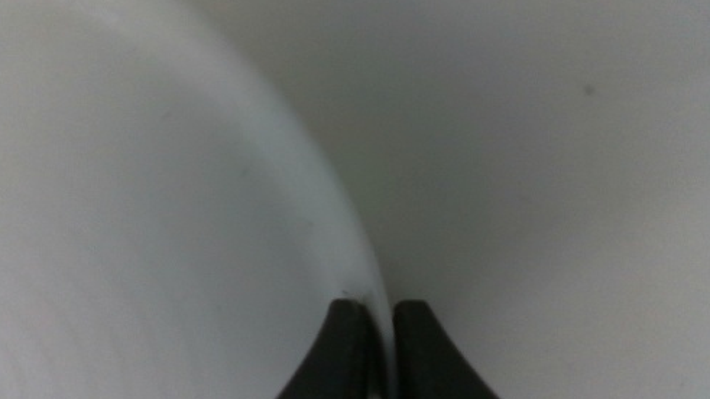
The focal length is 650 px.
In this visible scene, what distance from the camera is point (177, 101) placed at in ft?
0.41

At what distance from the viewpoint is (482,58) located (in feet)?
0.42

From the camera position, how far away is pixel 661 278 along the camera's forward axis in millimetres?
135

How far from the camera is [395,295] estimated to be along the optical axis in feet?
0.45

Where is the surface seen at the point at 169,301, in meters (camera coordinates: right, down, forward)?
(-0.037, 0.020, 0.131)

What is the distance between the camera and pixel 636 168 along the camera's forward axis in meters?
0.13

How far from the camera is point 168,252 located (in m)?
0.13

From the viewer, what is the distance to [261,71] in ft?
0.42

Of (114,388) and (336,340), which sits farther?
(114,388)

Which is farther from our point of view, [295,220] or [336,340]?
[295,220]

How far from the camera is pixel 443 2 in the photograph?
12.6 centimetres

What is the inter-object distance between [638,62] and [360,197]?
0.06 m

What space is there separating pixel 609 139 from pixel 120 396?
0.366ft

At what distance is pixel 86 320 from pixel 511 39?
0.10 meters

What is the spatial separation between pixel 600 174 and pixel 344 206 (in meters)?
0.05

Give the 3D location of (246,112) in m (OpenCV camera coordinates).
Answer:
(-0.021, -0.017, 0.127)

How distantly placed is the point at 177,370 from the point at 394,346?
0.05 meters

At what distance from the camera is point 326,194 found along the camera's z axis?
0.13 meters

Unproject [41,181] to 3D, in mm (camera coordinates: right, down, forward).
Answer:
(-61, -4, 127)

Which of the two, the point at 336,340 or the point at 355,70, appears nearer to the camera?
the point at 336,340

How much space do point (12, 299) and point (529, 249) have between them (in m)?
0.10
